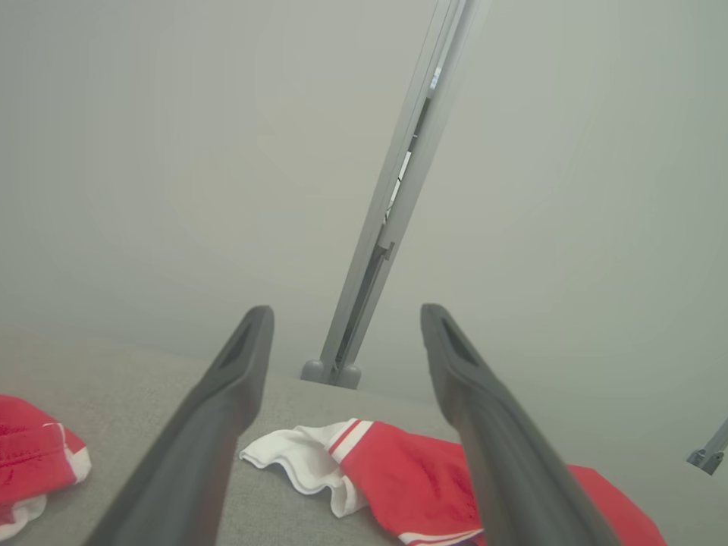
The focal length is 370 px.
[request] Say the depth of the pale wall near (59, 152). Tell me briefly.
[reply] Maybe 0.532 m.
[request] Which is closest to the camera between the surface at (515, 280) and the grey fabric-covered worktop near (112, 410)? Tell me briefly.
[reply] The grey fabric-covered worktop near (112, 410) is in front.
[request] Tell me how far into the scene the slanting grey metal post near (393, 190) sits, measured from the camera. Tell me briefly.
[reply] The slanting grey metal post near (393, 190) sits about 0.632 m away.
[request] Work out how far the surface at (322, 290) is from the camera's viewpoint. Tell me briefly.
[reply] 0.667 m or so.
